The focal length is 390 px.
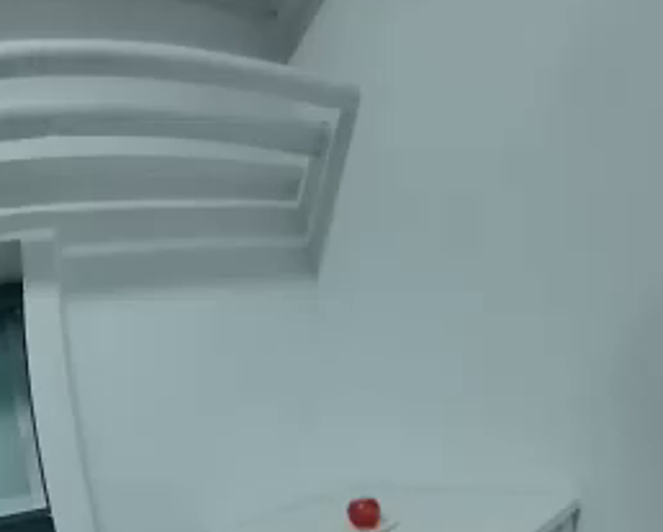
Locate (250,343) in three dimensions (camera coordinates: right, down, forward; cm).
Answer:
(-27.8, 25.8, 130.4)

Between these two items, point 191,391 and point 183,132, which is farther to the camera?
point 183,132

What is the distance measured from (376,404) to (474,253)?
1.924 ft

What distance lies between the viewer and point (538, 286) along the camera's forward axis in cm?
83.8

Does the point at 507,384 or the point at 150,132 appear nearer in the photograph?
the point at 507,384

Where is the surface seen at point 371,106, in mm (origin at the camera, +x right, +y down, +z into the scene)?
(136, -533, 1341)

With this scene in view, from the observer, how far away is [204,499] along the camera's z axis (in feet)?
3.202

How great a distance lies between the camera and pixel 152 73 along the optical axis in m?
1.045

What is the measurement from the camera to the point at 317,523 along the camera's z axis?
2.851ft

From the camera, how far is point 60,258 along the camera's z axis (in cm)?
110.8

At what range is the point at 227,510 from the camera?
0.995m

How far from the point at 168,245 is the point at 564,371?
1239 mm

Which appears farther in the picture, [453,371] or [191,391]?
[191,391]

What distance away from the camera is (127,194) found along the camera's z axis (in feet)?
4.389

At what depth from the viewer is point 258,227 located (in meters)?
1.554

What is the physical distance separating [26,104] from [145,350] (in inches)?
32.68

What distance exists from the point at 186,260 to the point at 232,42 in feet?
3.442
